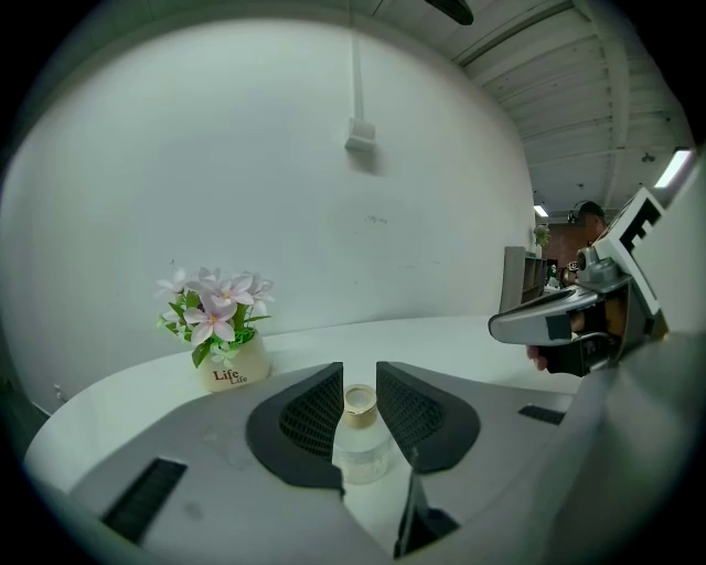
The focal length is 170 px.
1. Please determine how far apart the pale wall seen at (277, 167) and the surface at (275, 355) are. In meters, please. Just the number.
0.444
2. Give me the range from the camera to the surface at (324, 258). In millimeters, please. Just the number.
428
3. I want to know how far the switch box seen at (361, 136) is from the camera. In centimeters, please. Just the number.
37.6
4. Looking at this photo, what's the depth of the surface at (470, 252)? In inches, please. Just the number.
25.7
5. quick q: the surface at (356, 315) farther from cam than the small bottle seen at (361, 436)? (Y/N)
Y
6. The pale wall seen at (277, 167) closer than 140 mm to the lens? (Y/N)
N
